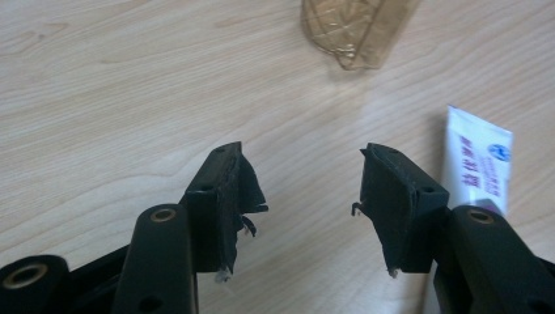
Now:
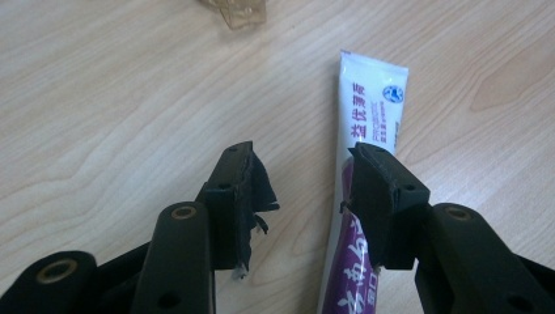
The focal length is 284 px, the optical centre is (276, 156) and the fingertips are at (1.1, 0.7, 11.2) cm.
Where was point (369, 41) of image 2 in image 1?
[469, 102]
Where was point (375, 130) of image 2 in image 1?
[486, 182]
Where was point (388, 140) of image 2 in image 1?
[500, 195]
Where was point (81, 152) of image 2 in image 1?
[186, 154]
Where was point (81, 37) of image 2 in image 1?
[203, 55]
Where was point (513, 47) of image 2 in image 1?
out of view
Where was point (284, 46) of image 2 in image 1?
[388, 93]
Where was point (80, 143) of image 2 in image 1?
[186, 146]
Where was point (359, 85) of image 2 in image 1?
[466, 139]
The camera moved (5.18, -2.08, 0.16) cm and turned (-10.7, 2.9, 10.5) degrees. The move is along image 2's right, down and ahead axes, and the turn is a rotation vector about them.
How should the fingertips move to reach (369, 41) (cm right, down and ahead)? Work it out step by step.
In image 1: (469, 102)
Lens distortion: small
Corrected for the turn = (469, 102) rotated by (10.7, -2.9, -10.5) degrees = (442, 12)
Parallax in x = 442 - 369 = 73 px
Pixels from centre = 442 - 276 = 166 px
Depth = (focal length * move right - pixels from centre * move ahead) / parallax = (284 * 5.18 - 166 * 0.16) / 73 = (1471.12 - 26.56) / 73 = 1444.56 / 73 = 19.8 cm
Right of the camera = (x - centre x) * depth / focal length = (369 - 276) * 19.8 / 284 = 6.5 cm
Down from the camera = (y - centre y) * depth / focal length = (41 - 156) * 19.8 / 284 = -8.0 cm
Offset = (right, down, depth) - fingertips = (6.5, -8.0, 19.8) - (1.1, 0.7, 11.2) = (5.4, -8.7, 8.6) cm
Would closing now pinch that exact spot? no
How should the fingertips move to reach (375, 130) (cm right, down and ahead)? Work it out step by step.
In image 1: (486, 182)
Lens distortion: small
Corrected for the turn = (486, 182) rotated by (10.7, -2.9, -10.5) degrees = (463, 92)
Parallax in x = 463 - 375 = 88 px
Pixels from centre = 463 - 276 = 187 px
Depth = (focal length * move right - pixels from centre * move ahead) / parallax = (284 * 5.18 - 187 * 0.16) / 88 = (1471.12 - 29.92) / 88 = 1441.2 / 88 = 16.4 cm
Right of the camera = (x - centre x) * depth / focal length = (375 - 276) * 16.4 / 284 = 5.7 cm
Down from the camera = (y - centre y) * depth / focal length = (130 - 156) * 16.4 / 284 = -1.5 cm
Offset = (right, down, depth) - fingertips = (5.7, -1.5, 16.4) - (1.1, 0.7, 11.2) = (4.6, -2.2, 5.2) cm
Would closing now pinch that exact spot? no
